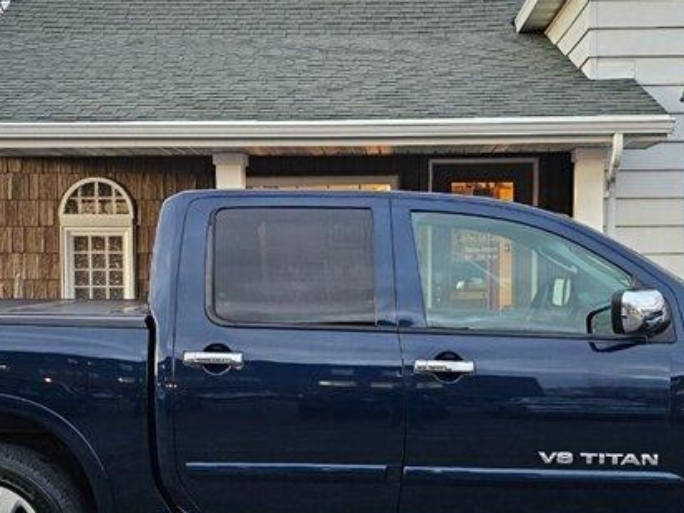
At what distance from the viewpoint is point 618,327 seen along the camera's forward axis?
3.78 m

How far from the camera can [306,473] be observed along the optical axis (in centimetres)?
393

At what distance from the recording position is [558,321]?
398 cm

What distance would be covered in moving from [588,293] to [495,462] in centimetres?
81

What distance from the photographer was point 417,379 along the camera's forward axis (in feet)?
12.7

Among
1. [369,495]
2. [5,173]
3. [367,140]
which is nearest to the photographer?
[369,495]

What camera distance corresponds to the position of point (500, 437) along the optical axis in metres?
3.86

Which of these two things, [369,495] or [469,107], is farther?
[469,107]

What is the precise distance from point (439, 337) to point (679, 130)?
518cm

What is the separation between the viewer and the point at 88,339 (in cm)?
403

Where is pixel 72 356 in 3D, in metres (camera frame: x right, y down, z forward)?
(-1.11, 0.41, 4.01)

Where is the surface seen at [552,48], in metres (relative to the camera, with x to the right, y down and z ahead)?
(2.13, -2.09, 9.93)

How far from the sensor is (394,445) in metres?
3.90

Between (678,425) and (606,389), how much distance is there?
33 centimetres

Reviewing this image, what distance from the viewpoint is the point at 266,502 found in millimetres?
3987

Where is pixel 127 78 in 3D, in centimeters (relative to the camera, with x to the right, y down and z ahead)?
(-199, -164, 922)

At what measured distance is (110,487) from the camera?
402cm

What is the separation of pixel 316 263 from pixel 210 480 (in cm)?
102

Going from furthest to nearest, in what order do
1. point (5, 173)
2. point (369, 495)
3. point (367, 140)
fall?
point (5, 173) → point (367, 140) → point (369, 495)

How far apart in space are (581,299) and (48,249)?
858 centimetres

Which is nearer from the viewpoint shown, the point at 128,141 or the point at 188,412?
the point at 188,412

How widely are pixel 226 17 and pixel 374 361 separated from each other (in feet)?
26.7

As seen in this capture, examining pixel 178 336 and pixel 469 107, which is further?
pixel 469 107
